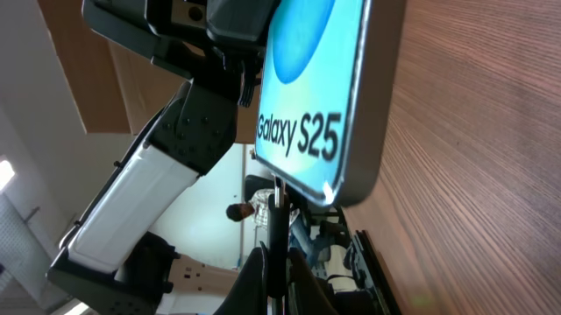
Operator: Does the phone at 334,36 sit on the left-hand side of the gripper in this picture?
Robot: no
